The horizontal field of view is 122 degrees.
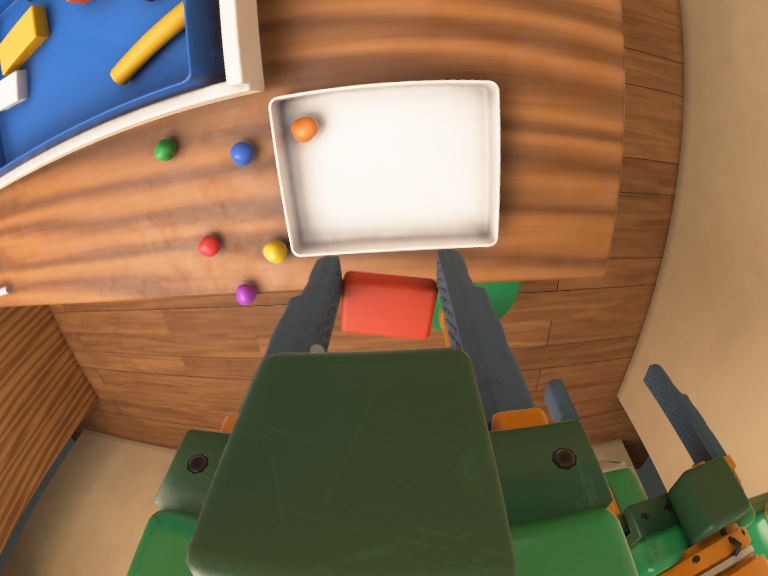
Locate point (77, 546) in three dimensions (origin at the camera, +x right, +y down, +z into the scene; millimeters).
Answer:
(-1788, 1508, 1146)

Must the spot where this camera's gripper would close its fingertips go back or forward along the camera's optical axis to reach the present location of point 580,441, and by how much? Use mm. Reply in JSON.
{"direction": "back", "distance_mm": 113}

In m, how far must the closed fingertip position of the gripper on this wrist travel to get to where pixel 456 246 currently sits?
0.214

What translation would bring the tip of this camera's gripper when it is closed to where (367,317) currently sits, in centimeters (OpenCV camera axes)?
(-1.0, 2.3, -0.1)

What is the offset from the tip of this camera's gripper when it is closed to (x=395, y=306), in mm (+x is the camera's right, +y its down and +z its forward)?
(3, 18, -4)

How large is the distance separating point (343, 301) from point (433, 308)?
0.042 meters

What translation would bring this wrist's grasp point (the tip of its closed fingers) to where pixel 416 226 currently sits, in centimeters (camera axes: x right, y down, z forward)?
(3.4, -5.9, 22.3)

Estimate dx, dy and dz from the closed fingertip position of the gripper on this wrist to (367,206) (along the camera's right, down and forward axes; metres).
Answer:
(-0.020, -0.079, 0.214)

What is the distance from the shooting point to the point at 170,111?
0.894 ft

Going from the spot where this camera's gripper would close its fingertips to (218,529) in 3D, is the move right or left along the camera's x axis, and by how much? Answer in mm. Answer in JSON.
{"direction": "left", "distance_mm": 18}

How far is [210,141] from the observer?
1.152ft

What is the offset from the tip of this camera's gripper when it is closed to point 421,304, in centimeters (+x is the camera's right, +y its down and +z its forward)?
(1.5, 1.7, -0.5)

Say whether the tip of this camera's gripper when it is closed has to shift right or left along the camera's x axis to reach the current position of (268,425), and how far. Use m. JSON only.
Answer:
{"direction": "left", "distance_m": 0.016}

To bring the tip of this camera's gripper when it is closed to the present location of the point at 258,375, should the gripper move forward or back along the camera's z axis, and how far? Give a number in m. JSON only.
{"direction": "back", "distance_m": 0.121}

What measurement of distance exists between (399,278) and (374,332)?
29mm

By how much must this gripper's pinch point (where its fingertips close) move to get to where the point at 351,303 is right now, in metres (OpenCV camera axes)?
(-0.017, 0.016, -0.004)

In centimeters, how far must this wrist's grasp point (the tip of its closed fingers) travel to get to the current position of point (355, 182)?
22.9

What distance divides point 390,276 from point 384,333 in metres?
0.028

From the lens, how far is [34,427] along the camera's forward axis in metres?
1.171

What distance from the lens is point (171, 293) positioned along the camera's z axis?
0.450 meters
